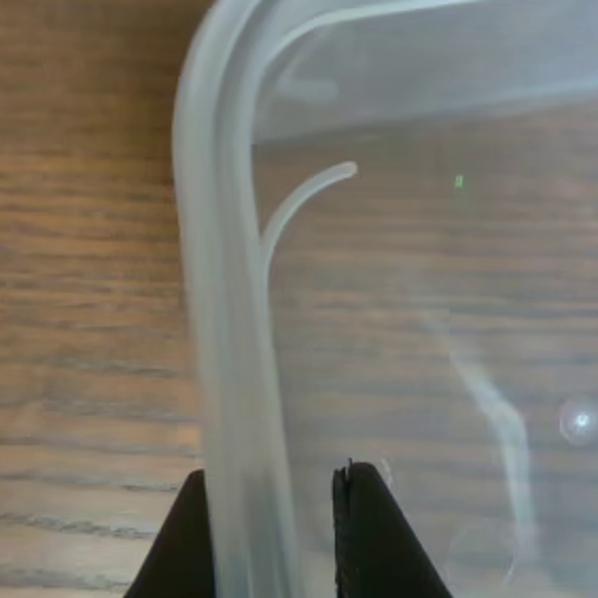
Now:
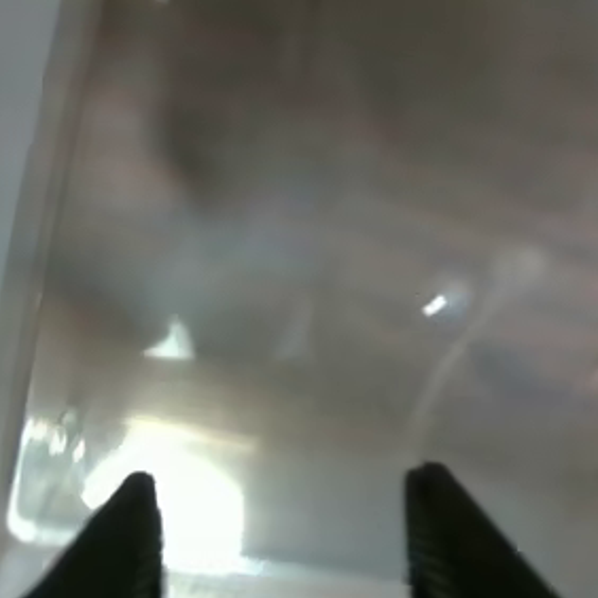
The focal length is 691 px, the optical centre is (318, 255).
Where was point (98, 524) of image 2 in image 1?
on the gripper
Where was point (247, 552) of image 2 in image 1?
out of view
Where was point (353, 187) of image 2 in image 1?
[437, 474]
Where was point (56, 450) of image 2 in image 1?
out of view
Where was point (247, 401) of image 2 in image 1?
out of view
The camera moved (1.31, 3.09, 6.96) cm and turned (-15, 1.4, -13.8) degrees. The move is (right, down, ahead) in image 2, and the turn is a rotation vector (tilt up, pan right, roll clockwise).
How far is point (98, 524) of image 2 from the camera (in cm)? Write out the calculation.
Same point in image 1: it moves with the camera, so can't triangulate
Estimated depth ≈ 7.5 cm
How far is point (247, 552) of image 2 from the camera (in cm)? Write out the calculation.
Same point in image 1: out of view, so can't triangulate
Estimated depth ≈ 16.9 cm
